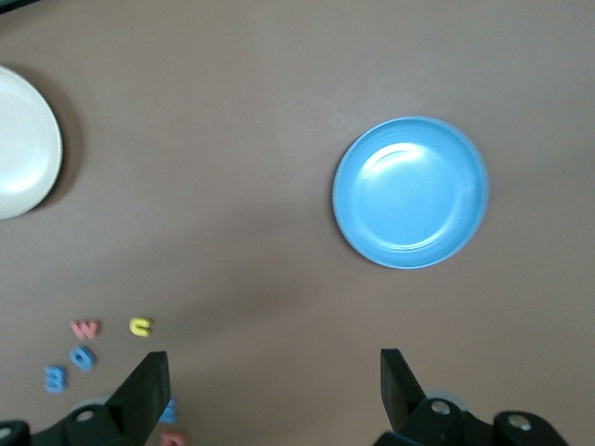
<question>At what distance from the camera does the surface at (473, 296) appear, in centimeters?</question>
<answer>50.7</answer>
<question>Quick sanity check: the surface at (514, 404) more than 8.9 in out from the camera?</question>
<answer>yep</answer>
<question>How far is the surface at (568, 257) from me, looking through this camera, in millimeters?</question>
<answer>497</answer>
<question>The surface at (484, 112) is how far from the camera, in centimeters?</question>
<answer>47.3</answer>
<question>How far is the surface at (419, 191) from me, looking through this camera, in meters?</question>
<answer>0.483</answer>
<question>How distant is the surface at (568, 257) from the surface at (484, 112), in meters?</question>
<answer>0.235</answer>
